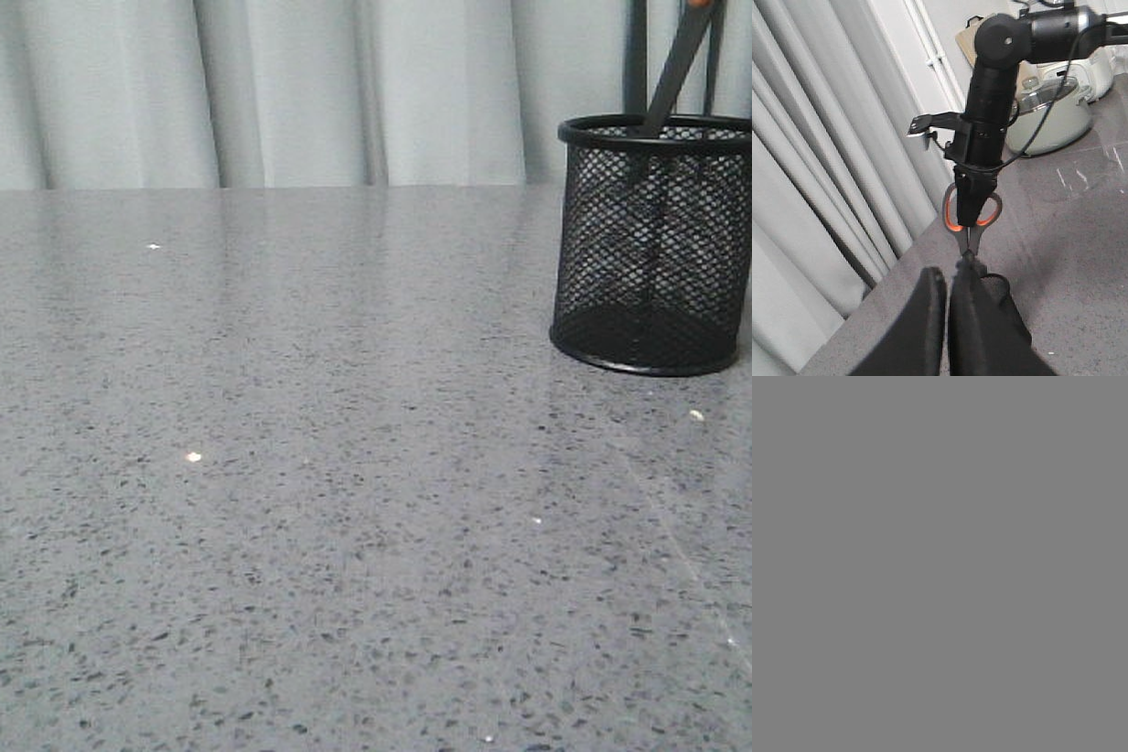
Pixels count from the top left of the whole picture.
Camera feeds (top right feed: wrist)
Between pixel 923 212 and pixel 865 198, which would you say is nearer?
pixel 865 198

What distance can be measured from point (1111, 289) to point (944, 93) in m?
0.77

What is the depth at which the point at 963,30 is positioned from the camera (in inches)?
54.28

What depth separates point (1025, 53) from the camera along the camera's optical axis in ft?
1.58

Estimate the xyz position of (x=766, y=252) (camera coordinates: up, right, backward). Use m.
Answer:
(-0.111, -0.295, -0.786)

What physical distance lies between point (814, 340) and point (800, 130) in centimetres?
40.3

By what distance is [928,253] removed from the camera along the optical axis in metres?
1.01

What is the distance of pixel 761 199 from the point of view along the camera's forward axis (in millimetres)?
823

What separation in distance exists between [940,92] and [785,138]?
0.52m

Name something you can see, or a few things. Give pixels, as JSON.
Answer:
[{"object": "white cooker pot", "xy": [1056, 108]}]

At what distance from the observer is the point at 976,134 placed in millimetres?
524

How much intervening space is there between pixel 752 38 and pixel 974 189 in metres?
0.56

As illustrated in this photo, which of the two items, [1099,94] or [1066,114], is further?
[1099,94]

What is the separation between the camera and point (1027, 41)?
1.563 ft

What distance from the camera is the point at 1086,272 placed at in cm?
73.2

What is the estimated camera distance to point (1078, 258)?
2.539 feet

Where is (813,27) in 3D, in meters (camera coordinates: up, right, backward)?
(0.341, -0.267, -0.954)

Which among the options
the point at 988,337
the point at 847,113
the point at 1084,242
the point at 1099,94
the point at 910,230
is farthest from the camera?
the point at 1099,94
